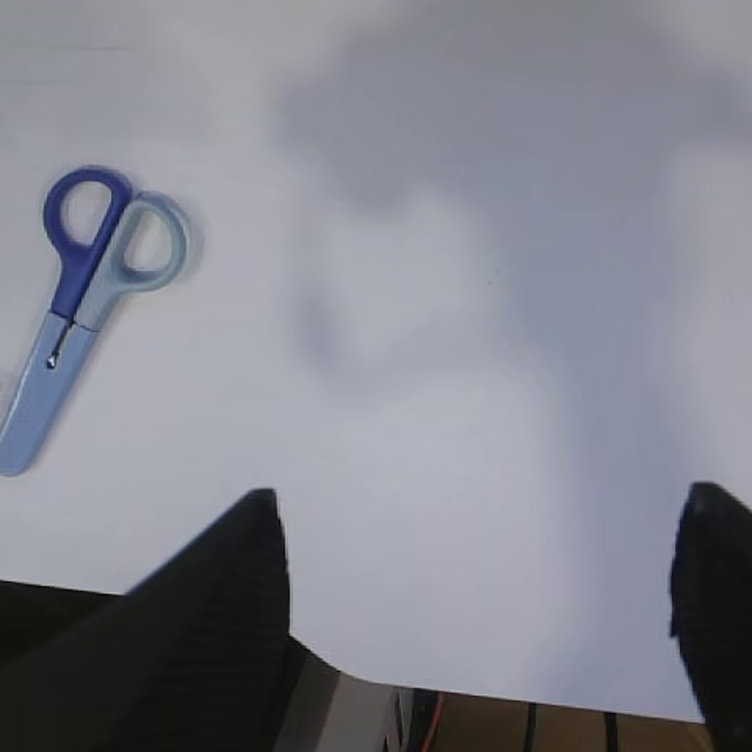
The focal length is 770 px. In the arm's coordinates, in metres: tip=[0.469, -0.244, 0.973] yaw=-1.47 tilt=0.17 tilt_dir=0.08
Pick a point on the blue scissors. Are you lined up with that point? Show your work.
Blue scissors: at (96, 274)
Spot straight below the gripper: (465, 294)
Offset right in the picture ~ -0.135 m
Offset up in the picture ~ 0.010 m
Picture right, in the arm's axes = (cos(yaw), sin(yaw)) = (cos(-1.47), sin(-1.47)) = (0.101, -0.995)
Picture up, in the arm's axes = (-sin(yaw), cos(yaw)) = (0.995, 0.101)
Move = offset right * picture right + offset up * picture up = -0.135 * (0.101, -0.995) + 0.010 * (0.995, 0.101) = (-0.004, 0.135) m
Goal = tip + move = (0.469, -0.244) + (-0.004, 0.135) = (0.465, -0.109) m
Length of the move = sqrt((-0.004)**2 + 0.135**2) = 0.135 m
Lined up (within 0.02 m)? 0.135 >= 0.02, so no
